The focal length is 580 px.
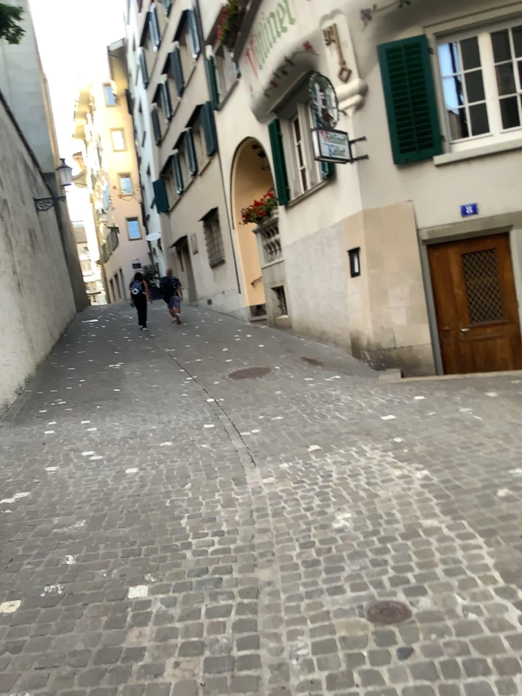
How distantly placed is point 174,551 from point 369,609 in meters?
1.19

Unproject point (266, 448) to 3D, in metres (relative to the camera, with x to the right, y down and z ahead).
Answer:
(0.06, 0.90, 4.81)

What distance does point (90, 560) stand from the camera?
9.97 feet

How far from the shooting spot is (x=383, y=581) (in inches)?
97.4

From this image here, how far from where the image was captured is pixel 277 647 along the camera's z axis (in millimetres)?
2176

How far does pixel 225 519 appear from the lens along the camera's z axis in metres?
3.45

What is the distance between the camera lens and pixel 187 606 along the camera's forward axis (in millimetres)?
2506

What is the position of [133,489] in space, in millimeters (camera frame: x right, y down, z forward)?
(-917, 1080, 4184)

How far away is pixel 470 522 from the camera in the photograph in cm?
293

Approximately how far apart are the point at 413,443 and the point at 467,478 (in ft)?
3.03

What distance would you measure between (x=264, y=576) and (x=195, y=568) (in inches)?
14.6

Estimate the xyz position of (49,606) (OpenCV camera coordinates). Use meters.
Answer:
(-0.95, 1.20, 2.60)

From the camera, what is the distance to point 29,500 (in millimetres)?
4125

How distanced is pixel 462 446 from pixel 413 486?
3.03ft

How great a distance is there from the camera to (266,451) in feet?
15.5

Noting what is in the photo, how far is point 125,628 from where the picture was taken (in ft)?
7.82
